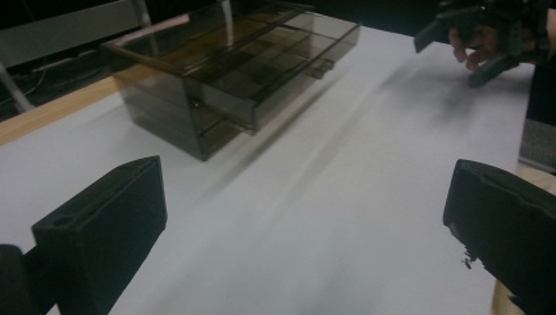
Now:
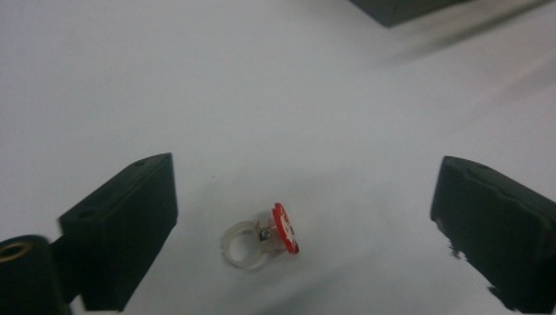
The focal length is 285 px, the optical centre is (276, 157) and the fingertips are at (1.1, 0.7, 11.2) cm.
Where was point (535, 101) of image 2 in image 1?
[313, 190]
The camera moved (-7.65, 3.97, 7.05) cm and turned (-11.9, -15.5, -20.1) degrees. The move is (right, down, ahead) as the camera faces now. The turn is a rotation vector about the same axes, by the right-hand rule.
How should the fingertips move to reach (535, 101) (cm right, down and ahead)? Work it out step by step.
In image 1: (313, 190)
Lens distortion: small
Without the rotation = (313, 190) rotated by (11.9, 15.5, 20.1) degrees = (390, 157)
Shift in x = 390 - 535 = -145 px
Pixels from centre = 390 - 276 = 114 px
Depth = (focal length · move right - pixels from centre · move ahead) / shift = (285 · (-7.65) - 114 · 7.05) / (-145) = (-2180.25 - 803.7) / (-145) = -2983.95 / (-145) = 20.6 cm
Right of the camera ≈ 18.9 cm
Down from the camera ≈ -4.0 cm
Offset = (right, down, depth) - fingertips = (18.9, -4.0, 20.6) - (1.1, 0.7, 11.2) = (17.8, -4.7, 9.4) cm
Is that point where the fingertips would close? no
